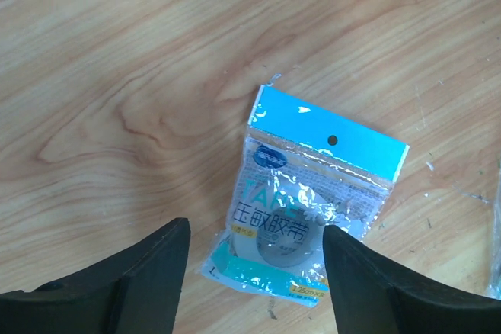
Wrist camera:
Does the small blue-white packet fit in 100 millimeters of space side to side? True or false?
True
